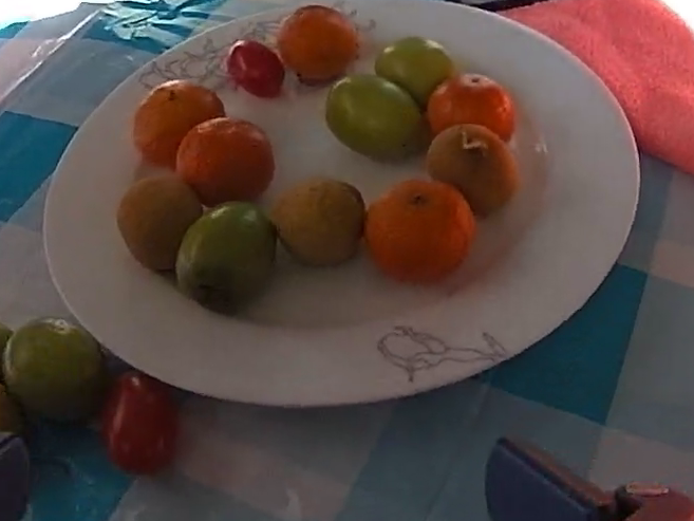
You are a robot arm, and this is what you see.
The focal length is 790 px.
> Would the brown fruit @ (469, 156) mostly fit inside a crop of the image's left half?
no
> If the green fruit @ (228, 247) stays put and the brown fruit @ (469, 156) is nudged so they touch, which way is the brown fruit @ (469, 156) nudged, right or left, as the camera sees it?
left
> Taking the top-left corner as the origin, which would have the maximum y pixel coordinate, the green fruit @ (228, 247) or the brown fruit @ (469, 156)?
the green fruit
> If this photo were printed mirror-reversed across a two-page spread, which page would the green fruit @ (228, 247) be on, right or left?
right
